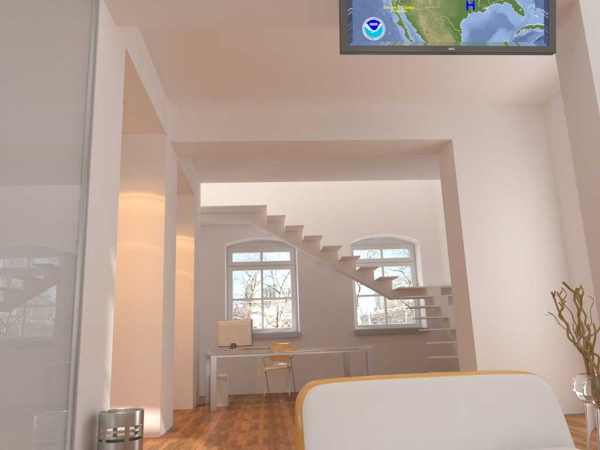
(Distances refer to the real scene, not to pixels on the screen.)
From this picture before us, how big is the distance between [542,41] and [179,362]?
5805mm

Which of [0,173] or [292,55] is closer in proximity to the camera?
[0,173]

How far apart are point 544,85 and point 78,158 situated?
189 inches

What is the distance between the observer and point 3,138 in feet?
6.73

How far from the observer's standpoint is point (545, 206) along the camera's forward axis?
577 cm

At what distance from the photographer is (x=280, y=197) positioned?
971 cm

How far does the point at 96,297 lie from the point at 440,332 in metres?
7.42

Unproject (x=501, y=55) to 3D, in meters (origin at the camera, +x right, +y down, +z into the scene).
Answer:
(1.92, -1.61, 4.95)

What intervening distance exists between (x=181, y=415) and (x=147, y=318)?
6.35ft

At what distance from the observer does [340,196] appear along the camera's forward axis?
32.1ft

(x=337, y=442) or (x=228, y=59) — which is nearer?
(x=337, y=442)

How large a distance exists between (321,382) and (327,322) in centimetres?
760

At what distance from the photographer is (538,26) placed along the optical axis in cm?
332

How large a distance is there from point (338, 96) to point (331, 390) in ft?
14.4

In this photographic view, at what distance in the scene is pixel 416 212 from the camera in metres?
9.81

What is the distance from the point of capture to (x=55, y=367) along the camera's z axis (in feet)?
8.22

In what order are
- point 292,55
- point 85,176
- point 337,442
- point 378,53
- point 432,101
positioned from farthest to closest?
1. point 432,101
2. point 292,55
3. point 378,53
4. point 85,176
5. point 337,442

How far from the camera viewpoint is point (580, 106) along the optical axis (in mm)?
3515

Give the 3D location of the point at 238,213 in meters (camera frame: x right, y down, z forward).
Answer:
(-1.05, -0.20, 8.89)

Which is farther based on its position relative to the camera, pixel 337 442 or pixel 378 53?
pixel 378 53

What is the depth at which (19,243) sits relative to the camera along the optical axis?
7.09 ft

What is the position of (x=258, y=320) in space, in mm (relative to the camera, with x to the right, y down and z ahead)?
(-893, 2070, 11229)

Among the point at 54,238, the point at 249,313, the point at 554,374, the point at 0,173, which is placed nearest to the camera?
the point at 0,173
